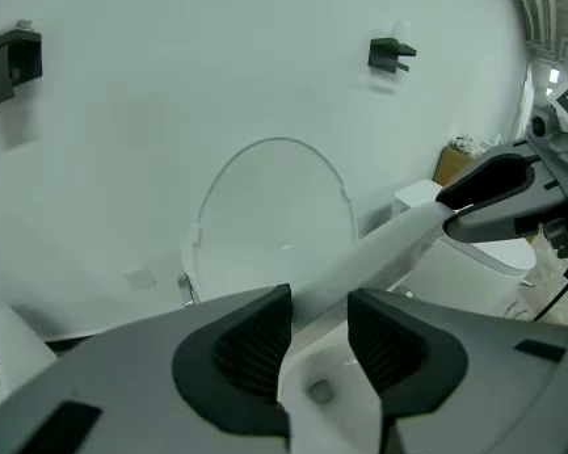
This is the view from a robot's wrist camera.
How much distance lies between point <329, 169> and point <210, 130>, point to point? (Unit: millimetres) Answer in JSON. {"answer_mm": 342}
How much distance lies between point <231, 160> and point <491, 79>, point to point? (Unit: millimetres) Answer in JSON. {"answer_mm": 2231}
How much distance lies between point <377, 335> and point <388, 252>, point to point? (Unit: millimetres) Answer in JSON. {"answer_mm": 49}
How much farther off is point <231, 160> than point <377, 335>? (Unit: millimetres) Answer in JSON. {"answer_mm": 200}
